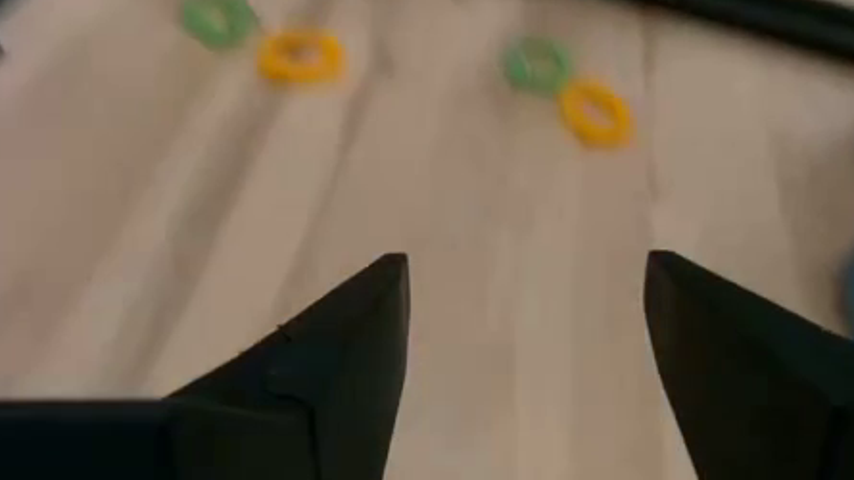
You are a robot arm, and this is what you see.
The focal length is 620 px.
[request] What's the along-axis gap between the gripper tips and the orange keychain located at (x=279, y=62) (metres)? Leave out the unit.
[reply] 0.295
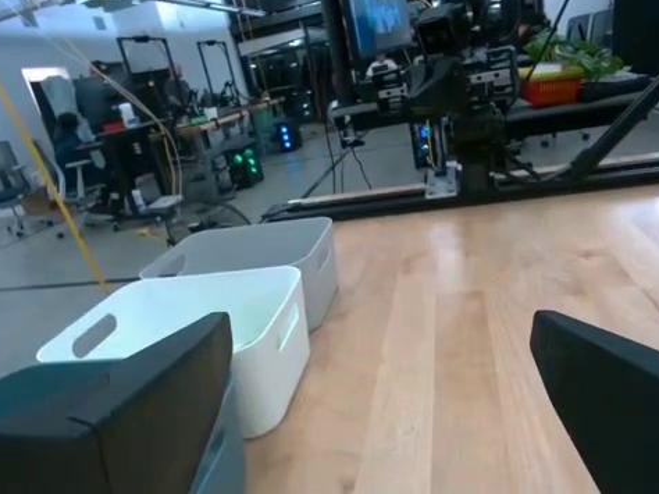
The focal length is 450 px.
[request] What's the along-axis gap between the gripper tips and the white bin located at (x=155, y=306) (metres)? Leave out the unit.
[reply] 0.311
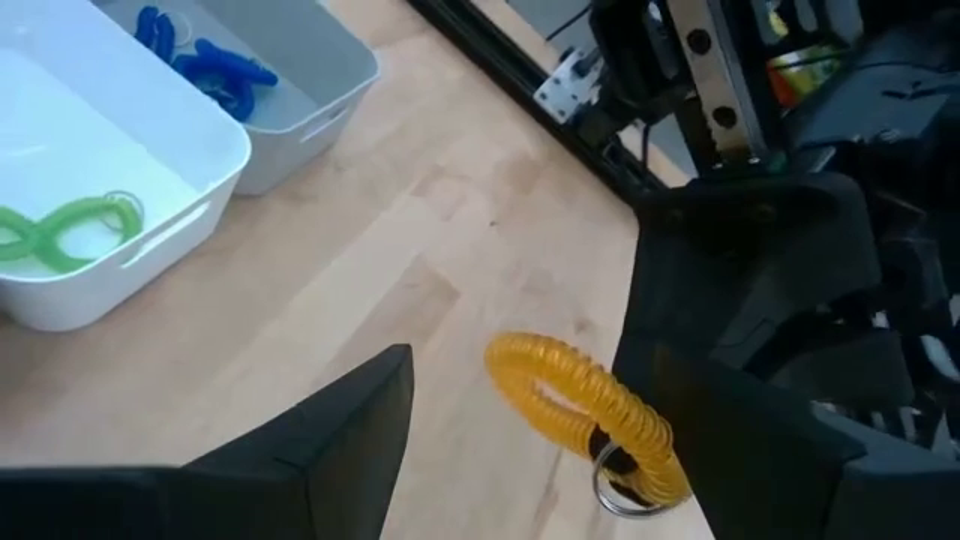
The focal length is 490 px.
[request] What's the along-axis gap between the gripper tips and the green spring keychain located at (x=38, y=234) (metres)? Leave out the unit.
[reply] 0.158
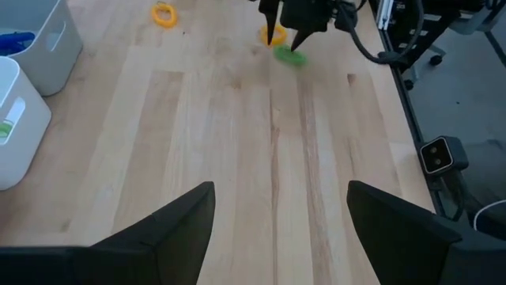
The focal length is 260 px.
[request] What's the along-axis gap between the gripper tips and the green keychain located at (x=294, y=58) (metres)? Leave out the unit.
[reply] 0.380
